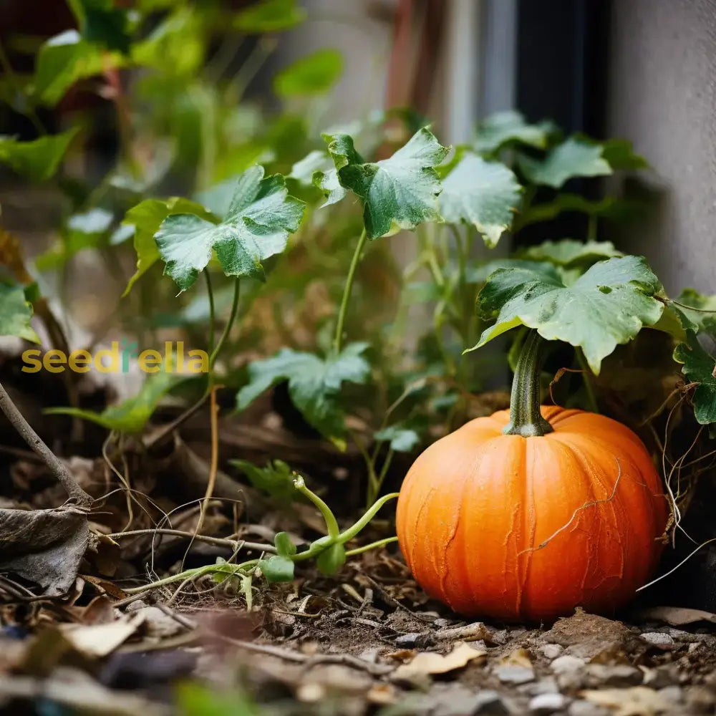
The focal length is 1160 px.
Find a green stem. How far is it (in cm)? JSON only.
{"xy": [347, 291], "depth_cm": 84.8}
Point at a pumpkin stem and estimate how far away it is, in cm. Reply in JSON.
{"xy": [527, 392], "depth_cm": 79.7}
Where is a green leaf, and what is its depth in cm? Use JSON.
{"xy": [576, 305], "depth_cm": 73.3}
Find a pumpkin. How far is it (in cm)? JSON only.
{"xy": [532, 509], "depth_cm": 75.7}
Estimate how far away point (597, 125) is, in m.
1.101
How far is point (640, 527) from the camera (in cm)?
77.0
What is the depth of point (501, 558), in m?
0.760
